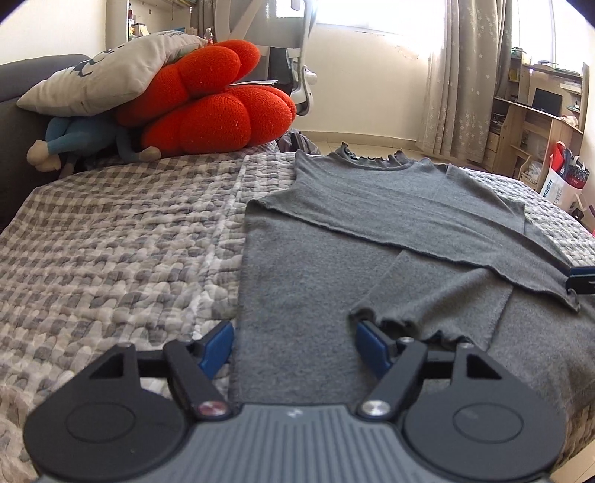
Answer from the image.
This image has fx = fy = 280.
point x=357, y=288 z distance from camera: 0.191m.
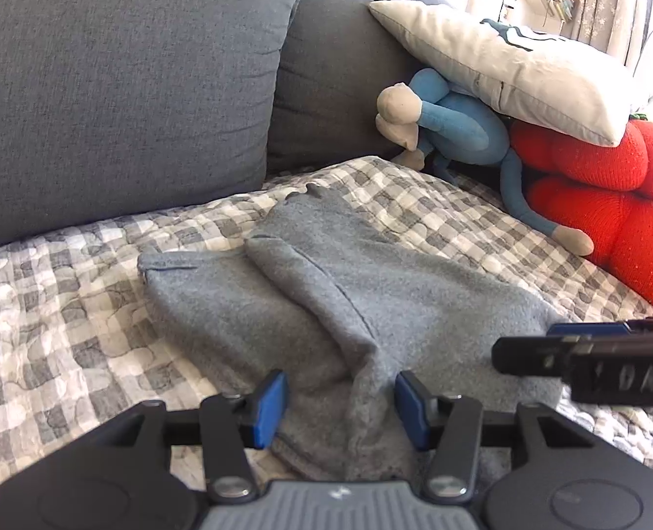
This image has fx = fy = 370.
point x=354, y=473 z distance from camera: 0.104m.
